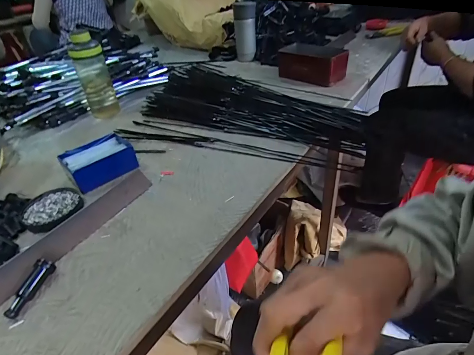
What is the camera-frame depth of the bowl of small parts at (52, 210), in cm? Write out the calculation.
Edges: (25, 226), (76, 190)
Real size parallel to the image plane ~ 9.8 cm
Size in pixels = sqrt((76 - 25)**2 + (226 - 190)**2) = 62 px
Focal length ~ 300 px
Depth = focal length * real size / size in pixels = 300 * 9.8 / 62 = 47.4 cm
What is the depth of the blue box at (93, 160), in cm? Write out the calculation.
Edges: (69, 177), (132, 146)
Real size parallel to the image plane ~ 12.6 cm
Size in pixels = sqrt((132 - 69)**2 + (177 - 146)**2) = 70 px
Depth = focal length * real size / size in pixels = 300 * 12.6 / 70 = 54.0 cm
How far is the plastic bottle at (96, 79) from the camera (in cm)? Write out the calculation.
Edges: (78, 29), (107, 118)
Real size parallel to the image plane ~ 23.4 cm
Size in pixels = sqrt((107 - 78)**2 + (118 - 29)**2) = 94 px
Depth = focal length * real size / size in pixels = 300 * 23.4 / 94 = 74.7 cm
